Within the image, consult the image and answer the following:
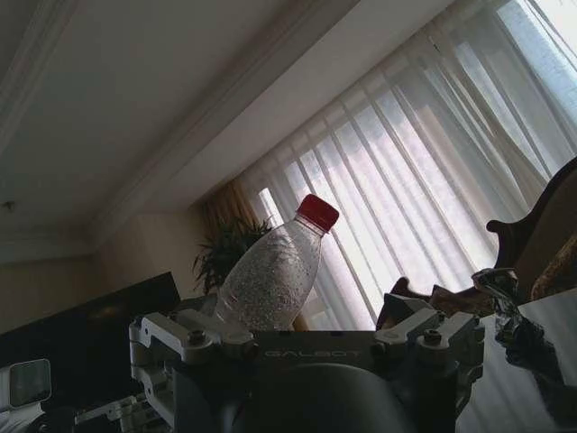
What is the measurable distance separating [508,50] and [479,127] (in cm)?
44.4

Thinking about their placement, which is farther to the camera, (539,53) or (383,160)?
(383,160)

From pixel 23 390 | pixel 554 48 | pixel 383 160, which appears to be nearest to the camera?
pixel 23 390

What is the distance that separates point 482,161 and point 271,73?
4.402 ft

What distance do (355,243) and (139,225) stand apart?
1.59m

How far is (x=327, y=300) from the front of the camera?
8.718 ft

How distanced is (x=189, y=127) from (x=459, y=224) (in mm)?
1770

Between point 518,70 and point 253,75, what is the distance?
1.50 m

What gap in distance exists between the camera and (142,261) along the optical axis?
256.7 centimetres

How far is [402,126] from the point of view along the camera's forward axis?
2340 millimetres

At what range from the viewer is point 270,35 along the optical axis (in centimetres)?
185.2

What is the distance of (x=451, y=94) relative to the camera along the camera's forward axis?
85.03 inches

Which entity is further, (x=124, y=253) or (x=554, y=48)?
(x=124, y=253)

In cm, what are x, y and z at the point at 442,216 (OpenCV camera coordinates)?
(99.5, -1.2, 222.4)

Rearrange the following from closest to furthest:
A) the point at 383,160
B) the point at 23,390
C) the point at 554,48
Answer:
the point at 23,390, the point at 554,48, the point at 383,160

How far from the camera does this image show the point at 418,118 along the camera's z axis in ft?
7.46

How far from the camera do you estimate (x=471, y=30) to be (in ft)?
6.90

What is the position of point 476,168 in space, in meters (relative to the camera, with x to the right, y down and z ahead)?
(1.154, -0.300, 2.112)

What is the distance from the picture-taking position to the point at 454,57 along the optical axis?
2.14m

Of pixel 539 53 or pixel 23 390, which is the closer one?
pixel 23 390

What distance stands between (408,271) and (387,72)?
4.402ft

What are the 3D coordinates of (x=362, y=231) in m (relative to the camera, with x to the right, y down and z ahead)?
(0.556, 0.095, 2.514)

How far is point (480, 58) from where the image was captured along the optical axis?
2083 mm
